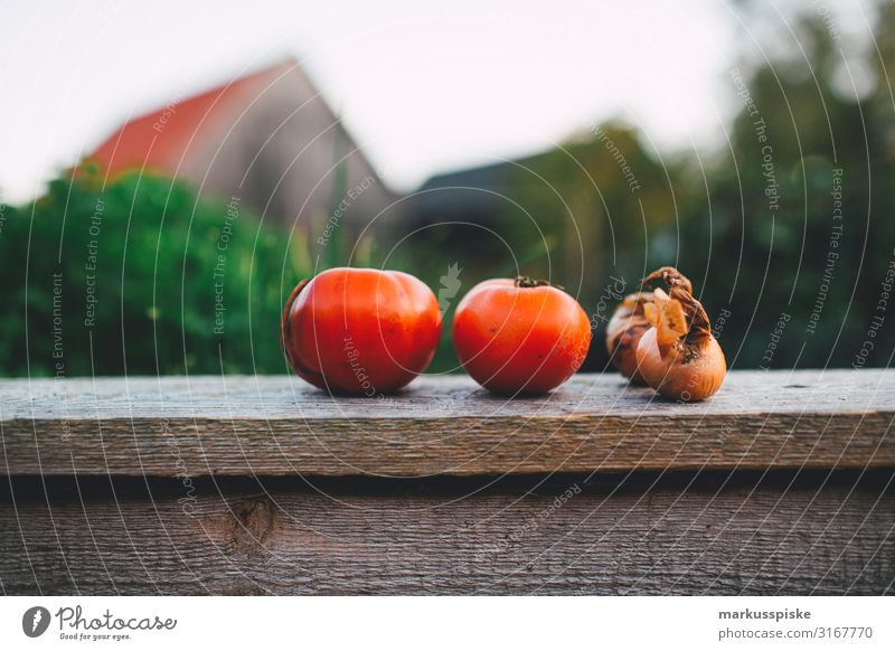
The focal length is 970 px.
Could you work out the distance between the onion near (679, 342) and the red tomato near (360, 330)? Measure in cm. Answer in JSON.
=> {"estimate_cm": 16.5}
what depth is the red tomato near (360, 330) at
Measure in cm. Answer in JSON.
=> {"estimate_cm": 51.3}
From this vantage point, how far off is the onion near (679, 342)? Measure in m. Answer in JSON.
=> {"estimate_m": 0.489}
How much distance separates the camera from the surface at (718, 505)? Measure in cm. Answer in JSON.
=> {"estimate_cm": 47.3}
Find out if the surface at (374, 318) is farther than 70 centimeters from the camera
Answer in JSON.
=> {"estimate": false}
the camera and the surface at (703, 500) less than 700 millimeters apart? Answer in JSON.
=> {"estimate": true}
